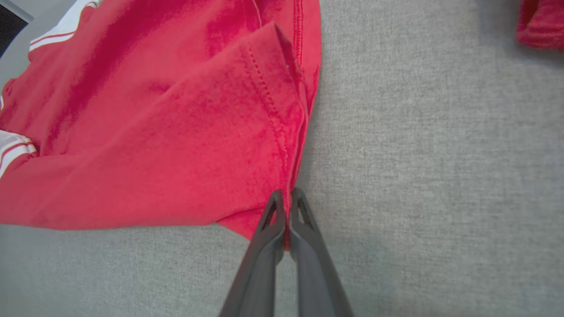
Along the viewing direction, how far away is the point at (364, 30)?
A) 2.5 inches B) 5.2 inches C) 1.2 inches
B) 5.2 inches
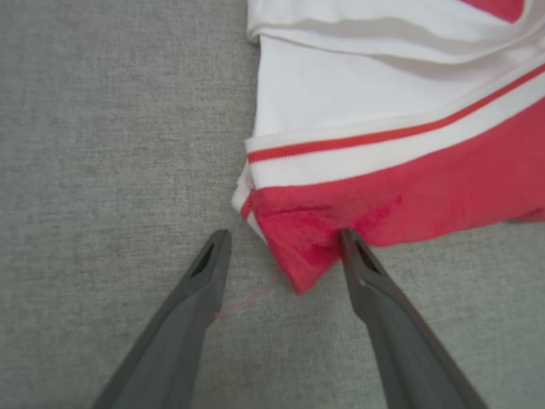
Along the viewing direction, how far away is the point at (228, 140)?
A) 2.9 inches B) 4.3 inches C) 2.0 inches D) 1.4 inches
B) 4.3 inches
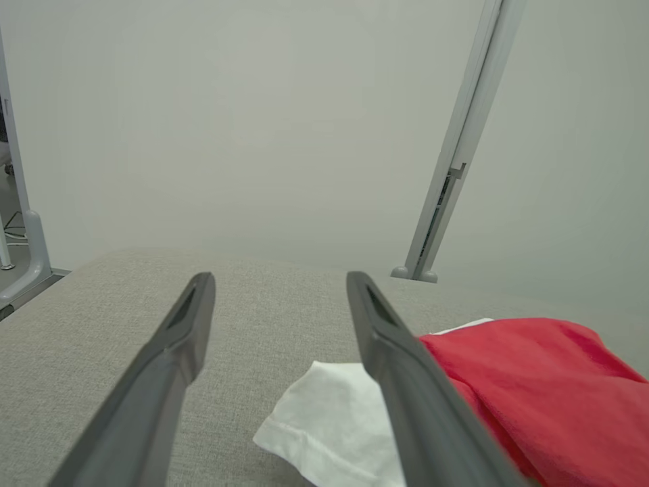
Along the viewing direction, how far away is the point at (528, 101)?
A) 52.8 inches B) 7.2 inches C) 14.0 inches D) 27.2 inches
D) 27.2 inches
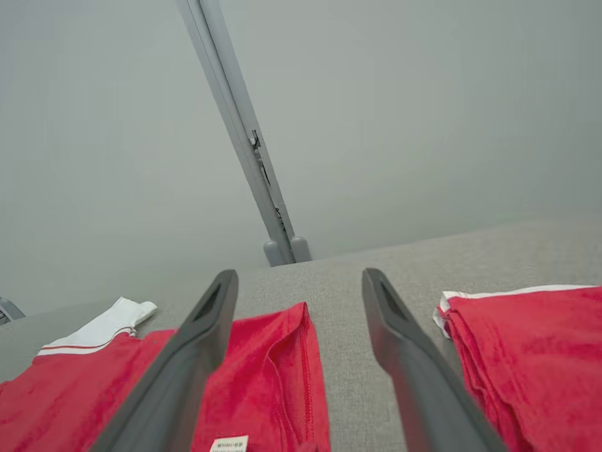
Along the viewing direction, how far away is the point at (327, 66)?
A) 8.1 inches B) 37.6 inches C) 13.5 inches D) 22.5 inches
D) 22.5 inches
